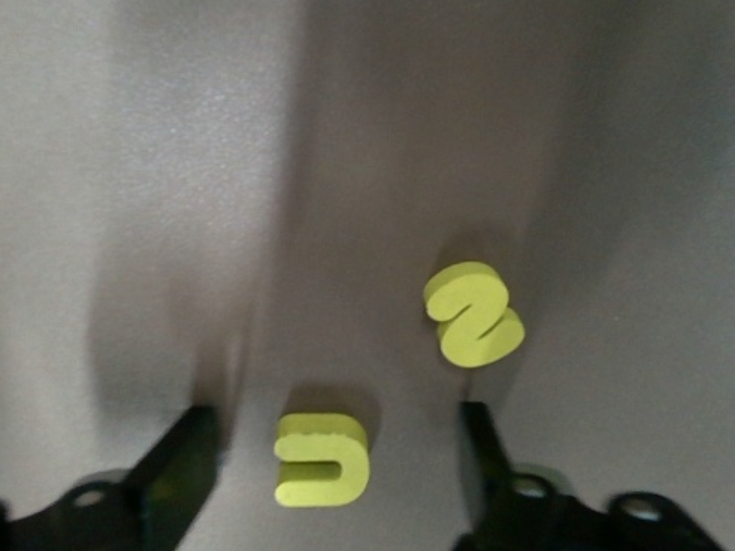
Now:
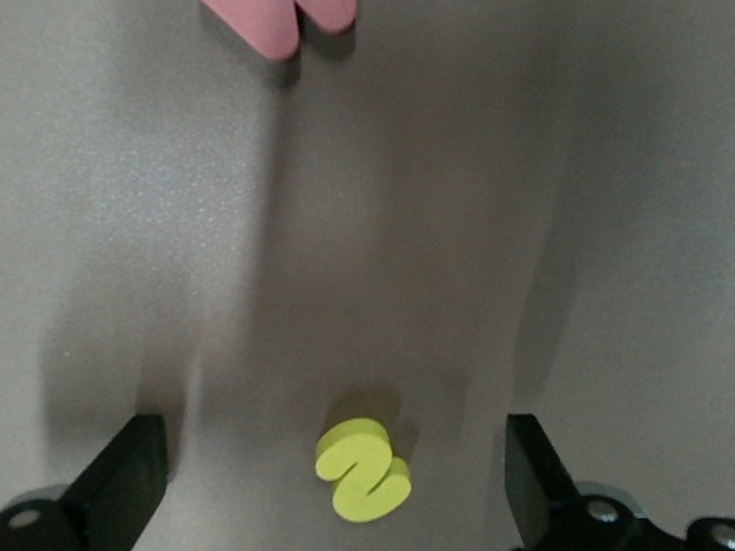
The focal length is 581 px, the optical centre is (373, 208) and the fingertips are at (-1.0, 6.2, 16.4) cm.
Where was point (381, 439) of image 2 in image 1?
[497, 281]
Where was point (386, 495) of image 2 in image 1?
[498, 340]
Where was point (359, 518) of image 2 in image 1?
[468, 363]
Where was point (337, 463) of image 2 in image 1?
[450, 303]
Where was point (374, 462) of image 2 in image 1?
[489, 304]
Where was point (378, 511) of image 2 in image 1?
[489, 356]
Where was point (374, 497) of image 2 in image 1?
[485, 342]
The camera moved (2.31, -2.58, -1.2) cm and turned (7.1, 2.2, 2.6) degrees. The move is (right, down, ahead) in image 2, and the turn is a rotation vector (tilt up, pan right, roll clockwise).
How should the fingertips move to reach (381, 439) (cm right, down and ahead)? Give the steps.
In image 1: (497, 281)
Lens distortion: small
With the camera's turn undone = (497, 281) rotated by (-7.1, -2.2, -2.6) degrees = (481, 349)
Parallax in x = 481 - 381 = 100 px
Pixels from centre = 481 - 373 = 108 px
Depth = (focal length · move right - pixels from centre · move ahead) / parallax = (581 · 2.31 - 108 · (-1.2)) / 100 = (1342.11 - (-129.6)) / 100 = 1471.71 / 100 = 14.7 cm
Right of the camera = (x - centre x) · depth / focal length = (381 - 373) · 14.7 / 581 = 0.2 cm
Down from the camera = (y - centre y) · depth / focal length = (439 - 208) · 14.7 / 581 = 5.8 cm
From the fingertips = (right, down, depth) - fingertips = (0.2, 5.8, 14.7) - (-1.0, 6.2, 16.4) = (1.2, -0.4, -1.7) cm
Would the fingertips close on that exact spot? yes
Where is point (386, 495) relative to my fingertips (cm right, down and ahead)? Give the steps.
In image 1: (498, 340)
Lens distortion: small
With the camera's turn undone = (498, 340) rotated by (-7.1, -2.2, -2.6) degrees = (487, 411)
Parallax in x = 487 - 386 = 101 px
Pixels from centre = 487 - 373 = 114 px
Depth = (focal length · move right - pixels from centre · move ahead) / parallax = (581 · 2.31 - 114 · (-1.2)) / 101 = (1342.11 - (-136.8)) / 101 = 1478.91 / 101 = 14.6 cm
Right of the camera = (x - centre x) · depth / focal length = (386 - 373) · 14.6 / 581 = 0.3 cm
Down from the camera = (y - centre y) · depth / focal length = (495 - 208) · 14.6 / 581 = 7.2 cm
From the fingertips = (right, down, depth) - fingertips = (0.3, 7.2, 14.6) - (-1.0, 6.2, 16.4) = (1.3, 1.0, -1.8) cm
Would the fingertips close on that exact spot? yes
